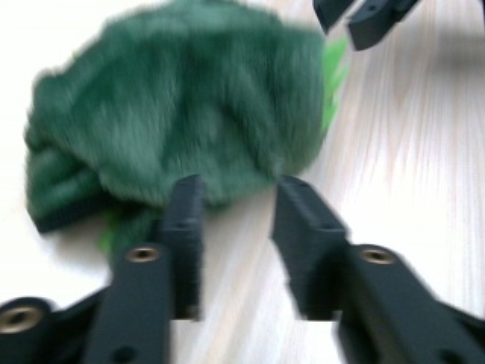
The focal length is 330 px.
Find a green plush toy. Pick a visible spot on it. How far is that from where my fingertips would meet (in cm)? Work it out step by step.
Where the fingertips would meet: pixel (238, 204), depth ≈ 11.4 cm
Green plush toy: pixel (193, 94), depth ≈ 15.1 cm
Ahead = object depth - fingertip depth = 15.1 - 11.4 = 3.7 cm
Right of the fingertips ≈ -1.8 cm
Down from the fingertips ≈ -4.8 cm
Total distance = √(ahead² + right² + down²) = √(3.7² + (-1.8)² + (-4.8)²) = 6.3 cm
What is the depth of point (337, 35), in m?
0.27
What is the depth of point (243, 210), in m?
0.18
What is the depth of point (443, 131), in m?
0.22
